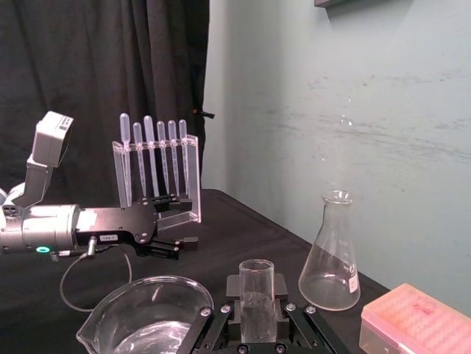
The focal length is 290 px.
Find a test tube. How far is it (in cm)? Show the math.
Location: (266, 320)
Edge pixels: (240, 301), (274, 300)
Size in pixels = sqrt((274 - 240)^2 + (301 - 300)^2) = 34 px
Actual size: about 1.7 cm
Depth = focal length * actual size / size in pixels = 290 * 1.7 / 34 = 14.5 cm
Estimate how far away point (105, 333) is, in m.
0.24
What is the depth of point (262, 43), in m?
1.02
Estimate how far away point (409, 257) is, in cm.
69.0
